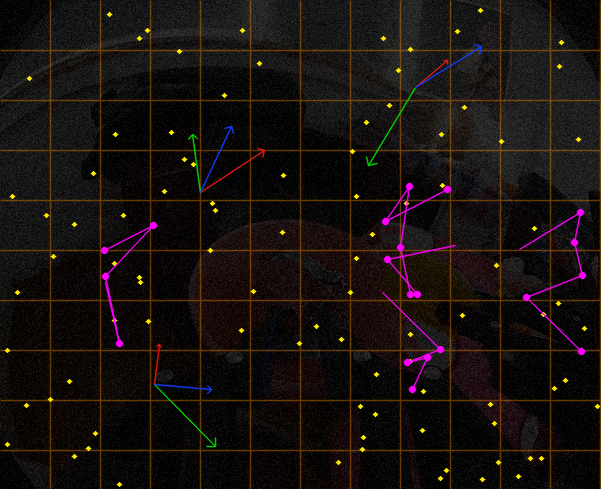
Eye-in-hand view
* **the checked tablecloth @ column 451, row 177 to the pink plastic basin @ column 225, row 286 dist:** 133.3cm
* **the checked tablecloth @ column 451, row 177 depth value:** 106.1cm
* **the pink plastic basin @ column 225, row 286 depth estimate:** 27.5cm
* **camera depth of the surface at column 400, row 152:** 125.3cm
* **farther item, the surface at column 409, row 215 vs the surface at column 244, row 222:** the surface at column 409, row 215
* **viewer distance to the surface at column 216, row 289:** 25.3cm
